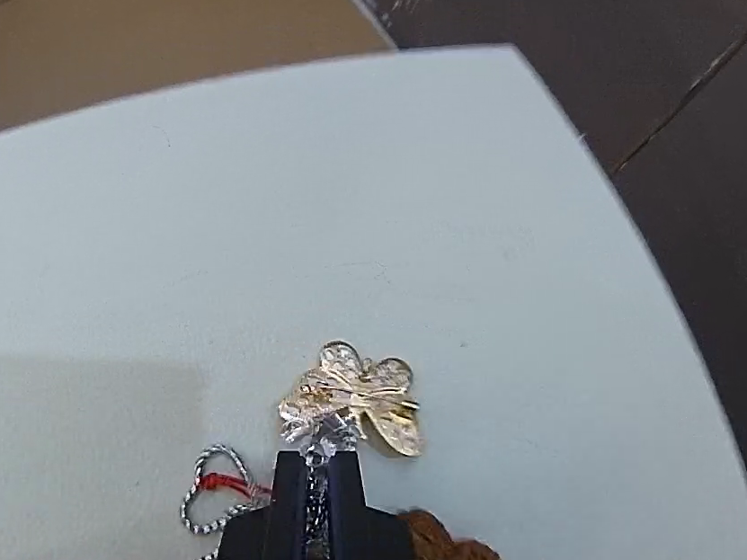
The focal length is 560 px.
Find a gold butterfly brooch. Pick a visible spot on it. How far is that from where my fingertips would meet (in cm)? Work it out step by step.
Where the fingertips would meet: pixel (312, 469), depth ~ 13.1 cm
Gold butterfly brooch: pixel (355, 387), depth ~ 15.8 cm
Forward = object depth - fingertip depth = 15.8 - 13.1 = 2.7 cm
Right of the fingertips ~ 1.2 cm
Down from the fingertips ~ -1.7 cm
Distance = sqrt(forward**2 + right**2 + down**2) = sqrt(2.7**2 + 1.2**2 + (-1.7)**2) = 3.4 cm
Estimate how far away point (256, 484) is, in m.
0.147
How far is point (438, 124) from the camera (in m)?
0.203
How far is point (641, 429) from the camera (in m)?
0.172
